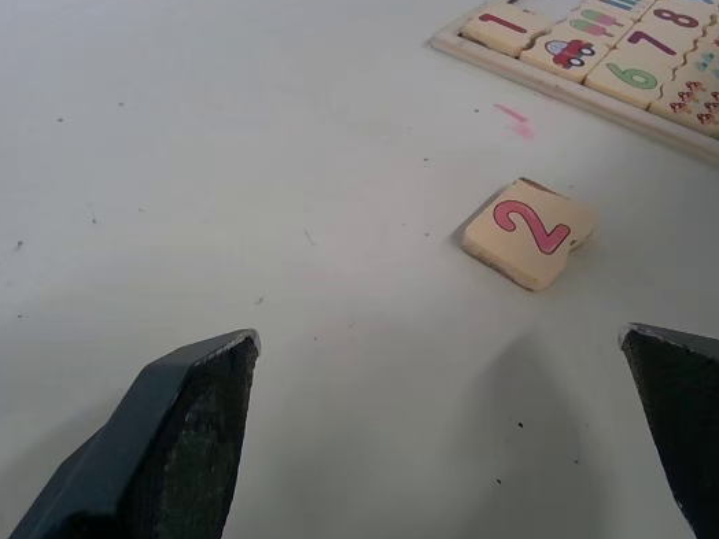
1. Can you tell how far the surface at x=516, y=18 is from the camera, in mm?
Relative to the camera, the surface at x=516, y=18 sits at a depth of 235 mm.
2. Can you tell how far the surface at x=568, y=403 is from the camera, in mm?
Relative to the camera, the surface at x=568, y=403 sits at a depth of 116 mm.
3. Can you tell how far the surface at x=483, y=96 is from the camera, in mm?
Relative to the camera, the surface at x=483, y=96 sits at a depth of 200 mm.
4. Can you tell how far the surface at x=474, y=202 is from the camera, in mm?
Relative to the camera, the surface at x=474, y=202 sits at a depth of 160 mm.
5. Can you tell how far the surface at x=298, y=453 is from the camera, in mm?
Relative to the camera, the surface at x=298, y=453 sits at a depth of 106 mm.
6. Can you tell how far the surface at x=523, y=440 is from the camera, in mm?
Relative to the camera, the surface at x=523, y=440 sits at a depth of 110 mm.
